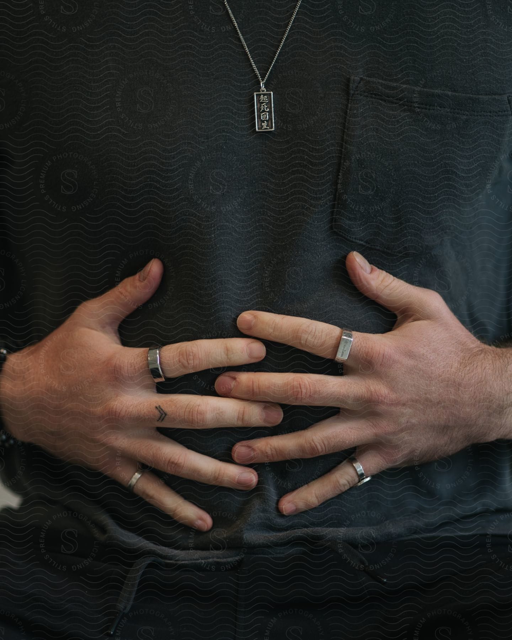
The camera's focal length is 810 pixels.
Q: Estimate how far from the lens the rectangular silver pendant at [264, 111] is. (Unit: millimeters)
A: Close to 568mm.
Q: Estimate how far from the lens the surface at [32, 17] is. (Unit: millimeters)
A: Close to 576mm.
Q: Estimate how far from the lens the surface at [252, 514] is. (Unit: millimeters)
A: Close to 578mm.
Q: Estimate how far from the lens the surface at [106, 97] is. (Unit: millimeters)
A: Close to 574mm.
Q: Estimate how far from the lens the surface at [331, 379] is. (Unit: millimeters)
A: Close to 570mm.
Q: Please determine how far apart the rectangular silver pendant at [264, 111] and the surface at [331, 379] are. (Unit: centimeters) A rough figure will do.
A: Around 20cm.
